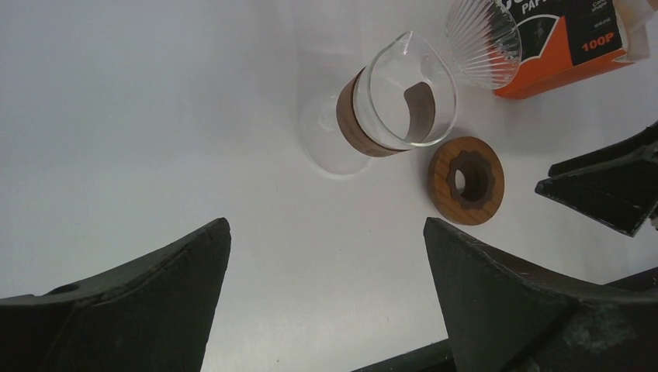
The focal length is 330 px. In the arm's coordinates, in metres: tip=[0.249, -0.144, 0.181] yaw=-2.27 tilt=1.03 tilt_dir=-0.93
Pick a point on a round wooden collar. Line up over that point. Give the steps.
Round wooden collar: pixel (469, 207)
Spot straight below the gripper: (262, 225)
Offset right in the image ≈ 0.221 m
Offset up in the image ≈ 0.017 m
Image right, in the arm's axes = (cos(yaw), sin(yaw)) = (cos(-2.27), sin(-2.27)) = (-0.644, -0.765)
Image up, in the arm's axes = (-sin(yaw), cos(yaw)) = (0.765, -0.644)
Move = offset right · image right + offset up · image up = 0.221 · (-0.644, -0.765) + 0.017 · (0.765, -0.644) = (-0.129, -0.180) m
New position = tip + move = (0.249, -0.144) + (-0.129, -0.180) = (0.120, -0.324) m
Distance to move = √((-0.129)² + (-0.180)²) = 0.221 m
Lined up before the move (within 0.02 m)? 0.221 ≥ 0.02, so no
